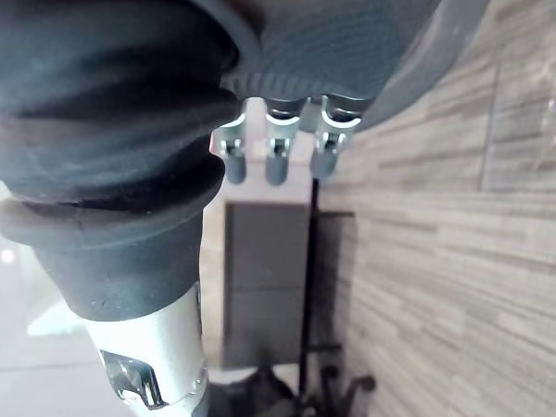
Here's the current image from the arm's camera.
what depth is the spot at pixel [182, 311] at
7.8 cm.
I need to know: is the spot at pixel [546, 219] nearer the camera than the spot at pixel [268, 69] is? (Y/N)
N.
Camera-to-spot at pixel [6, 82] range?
3.6 cm.
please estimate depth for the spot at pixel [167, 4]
4.0 cm.
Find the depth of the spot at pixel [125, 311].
6.9 cm.
